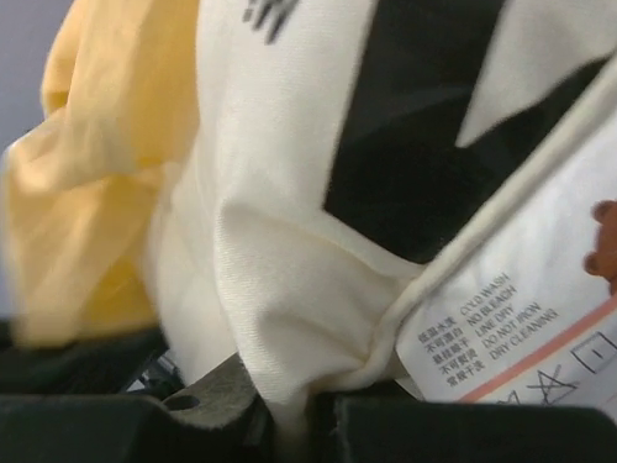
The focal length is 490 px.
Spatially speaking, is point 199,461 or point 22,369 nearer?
point 199,461

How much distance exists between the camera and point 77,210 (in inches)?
8.80

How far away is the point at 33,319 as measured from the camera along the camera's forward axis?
0.220 metres

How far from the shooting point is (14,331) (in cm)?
22.0

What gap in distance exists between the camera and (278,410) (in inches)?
2.93

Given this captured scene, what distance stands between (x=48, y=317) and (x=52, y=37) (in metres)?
0.689

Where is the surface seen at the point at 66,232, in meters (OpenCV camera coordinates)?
(-0.110, 0.001, 0.224)

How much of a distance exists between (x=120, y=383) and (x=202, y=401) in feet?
0.613

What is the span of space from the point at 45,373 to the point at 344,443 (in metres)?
0.218

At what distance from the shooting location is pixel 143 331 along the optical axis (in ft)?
0.767

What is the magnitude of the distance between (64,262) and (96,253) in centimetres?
1.4

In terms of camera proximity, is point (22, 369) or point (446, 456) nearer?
point (446, 456)

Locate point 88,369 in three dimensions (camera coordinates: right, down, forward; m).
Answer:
(-0.102, 0.064, 0.225)

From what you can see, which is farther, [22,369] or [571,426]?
[22,369]

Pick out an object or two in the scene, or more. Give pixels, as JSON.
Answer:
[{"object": "pillow", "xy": [281, 243]}, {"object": "care tag", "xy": [565, 317]}]

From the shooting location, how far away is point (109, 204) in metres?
0.224

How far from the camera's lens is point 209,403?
74 mm

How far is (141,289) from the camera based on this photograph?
0.238 meters
